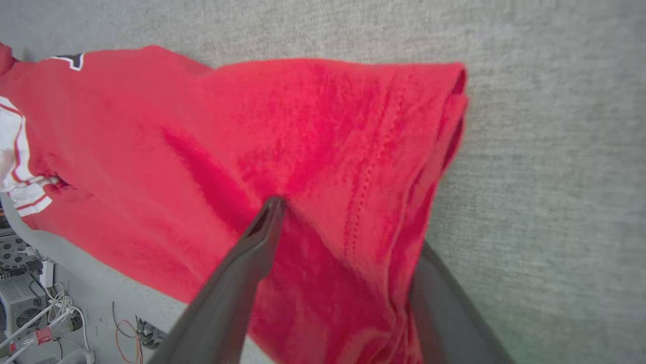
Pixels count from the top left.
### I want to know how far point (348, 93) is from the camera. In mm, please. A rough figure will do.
About 87 millimetres.

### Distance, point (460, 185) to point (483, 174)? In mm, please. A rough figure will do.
The distance is about 7 millimetres.

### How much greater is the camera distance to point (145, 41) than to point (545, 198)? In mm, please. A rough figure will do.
Just about 67 millimetres.

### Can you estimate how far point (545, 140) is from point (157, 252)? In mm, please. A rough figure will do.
My estimate is 199 millimetres.

